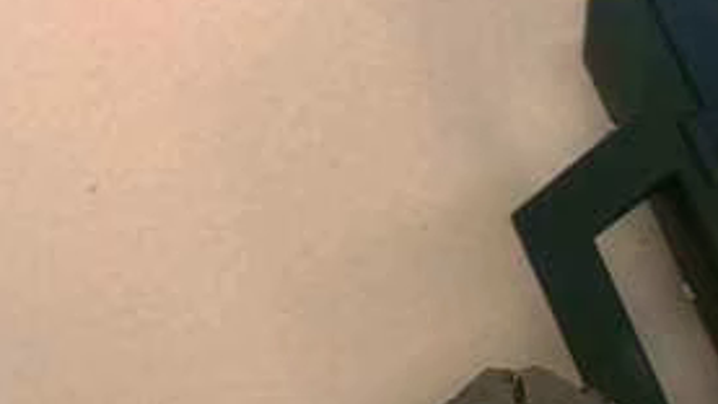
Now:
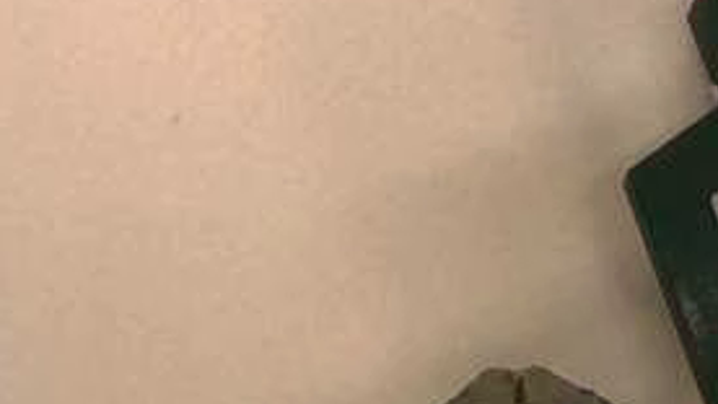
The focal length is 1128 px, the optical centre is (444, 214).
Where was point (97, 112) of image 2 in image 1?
[15, 187]
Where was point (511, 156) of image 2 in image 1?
[423, 204]
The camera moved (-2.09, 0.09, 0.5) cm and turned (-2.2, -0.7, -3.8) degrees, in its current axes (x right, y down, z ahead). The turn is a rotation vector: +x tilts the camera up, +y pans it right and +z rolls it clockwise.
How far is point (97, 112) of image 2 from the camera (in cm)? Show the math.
Same point in image 1: (15, 187)
Lens distortion: small
Corrected for the turn = (15, 187) rotated by (2.2, 0.7, 3.8) degrees = (34, 116)
Parallax in x = 34 - 97 = -63 px
Pixels from centre = 34 - 444 = -410 px
Depth = (focal length * move right - pixels from centre * move ahead) / parallax = (1128 * (-2.09) - (-410) * 0.5) / (-63) = (-2357.52 - (-205)) / (-63) = -2152.52 / (-63) = 34.2 cm
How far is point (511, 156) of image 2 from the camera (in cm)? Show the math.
Same point in image 1: (423, 204)
Lens distortion: small
Corrected for the turn = (423, 204) rotated by (2.2, 0.7, 3.8) degrees = (439, 160)
Parallax in x = 439 - 511 = -72 px
Pixels from centre = 439 - 444 = -5 px
Depth = (focal length * move right - pixels from centre * move ahead) / parallax = (1128 * (-2.09) - (-5) * 0.5) / (-72) = (-2357.52 - (-2.5)) / (-72) = -2355.02 / (-72) = 32.7 cm
